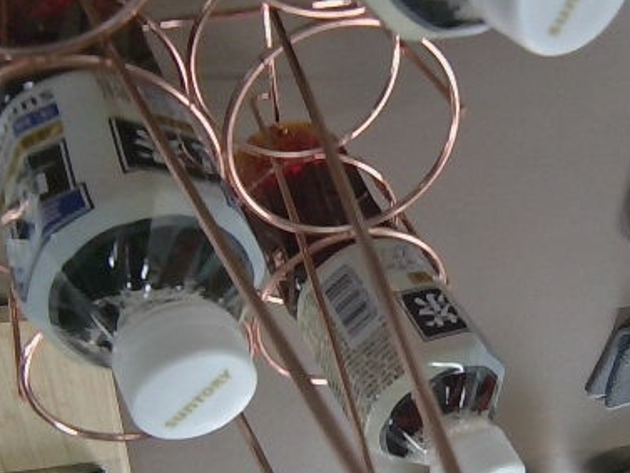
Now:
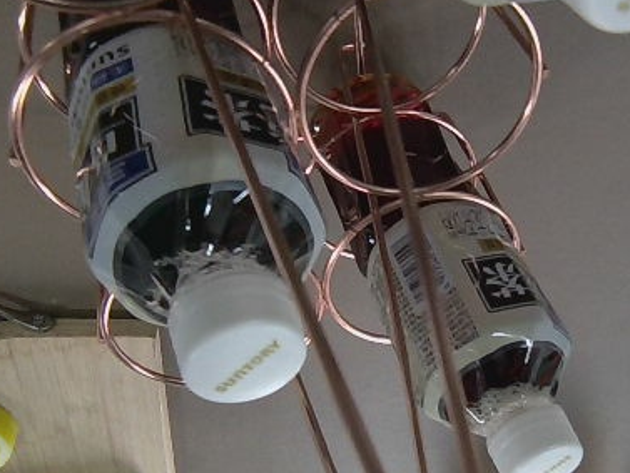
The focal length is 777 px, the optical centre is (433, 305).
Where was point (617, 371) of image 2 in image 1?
[547, 334]
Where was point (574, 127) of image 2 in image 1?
[481, 99]
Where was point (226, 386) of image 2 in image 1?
moved
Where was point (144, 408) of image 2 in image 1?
[91, 390]
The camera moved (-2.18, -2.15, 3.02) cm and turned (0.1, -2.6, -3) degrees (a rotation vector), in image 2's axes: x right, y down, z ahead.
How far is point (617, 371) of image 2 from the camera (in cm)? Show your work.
Match in image 1: (547, 334)
Lens distortion: small
Without the rotation = (547, 334) rotated by (-0.1, 2.6, 3) degrees = (582, 342)
Disparity in x = 582 − 617 = -35 px
Pixels from centre = 582 − 433 = 149 px
Depth = (focal length × move right − pixels from centre × move ahead) ÷ disparity = (777 × (-2.18) − 149 × 3.02) ÷ (-35) = (-1693.86 − 449.98) ÷ (-35) = -2143.84 ÷ (-35) = 61.3 cm
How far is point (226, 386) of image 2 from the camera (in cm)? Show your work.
Match in image 1: it moved, so can't triangulate
Depth by eye ≈ 23.3 cm
